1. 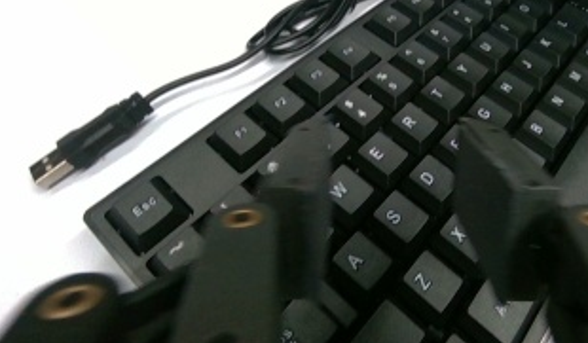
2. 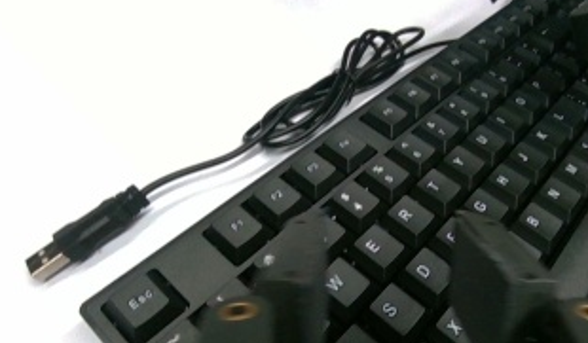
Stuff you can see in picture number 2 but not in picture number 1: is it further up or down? up
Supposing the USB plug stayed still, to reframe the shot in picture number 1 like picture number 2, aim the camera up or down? up
